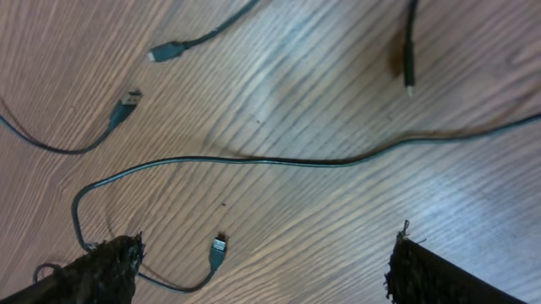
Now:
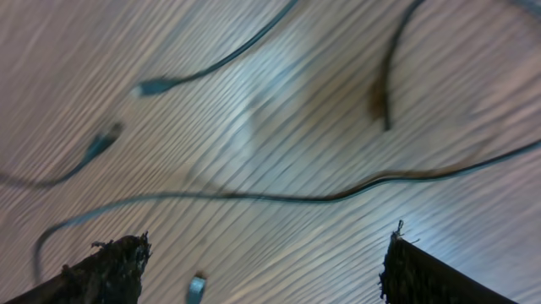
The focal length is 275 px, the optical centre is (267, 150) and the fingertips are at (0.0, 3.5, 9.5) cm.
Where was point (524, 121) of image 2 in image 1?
out of view
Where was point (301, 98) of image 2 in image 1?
[317, 54]
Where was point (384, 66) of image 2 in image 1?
[409, 13]
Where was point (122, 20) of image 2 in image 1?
out of view
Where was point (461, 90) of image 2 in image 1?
[500, 36]
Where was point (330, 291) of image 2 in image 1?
[350, 254]
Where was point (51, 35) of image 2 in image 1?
[68, 4]
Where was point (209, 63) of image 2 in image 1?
[220, 22]
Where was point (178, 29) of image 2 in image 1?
out of view
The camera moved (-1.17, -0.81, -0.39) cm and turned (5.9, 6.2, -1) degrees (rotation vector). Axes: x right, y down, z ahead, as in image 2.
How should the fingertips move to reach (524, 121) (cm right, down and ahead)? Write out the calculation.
Same point in image 1: out of view, so can't triangulate
Depth ≈ 20.3 cm
Right of the camera ≈ 19.2 cm
Down from the camera ≈ -2.2 cm
From the fingertips = (right, down, depth) - fingertips = (19.2, -2.2, 20.3) - (0.0, 3.5, 9.5) = (19.2, -5.7, 10.8) cm
Is that point where the fingertips would close? no
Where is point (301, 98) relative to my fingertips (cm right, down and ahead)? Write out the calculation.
Same point in image 1: (317, 54)
Lens distortion: small
Corrected for the turn = (317, 54) rotated by (-5.9, -6.2, 1) degrees = (287, 86)
Parallax in x = 287 - 301 = -14 px
Pixels from centre = 287 - 267 = 20 px
Depth = (focal length × move right - pixels from centre × move ahead) / parallax = (275 × (-1.17) - 20 × (-0.39)) / (-14) = (-321.75 - (-7.8)) / (-14) = -313.95 / (-14) = 22.4 cm
Right of the camera = (x - centre x) × depth / focal length = (301 - 267) × 22.4 / 275 = 2.8 cm
Down from the camera = (y - centre y) × depth / focal length = (98 - 150) × 22.4 / 275 = -4.2 cm
From the fingertips = (right, down, depth) - fingertips = (2.8, -4.2, 22.4) - (0.0, 3.5, 9.5) = (2.8, -7.7, 12.9) cm
Is that point where the fingertips would close? no
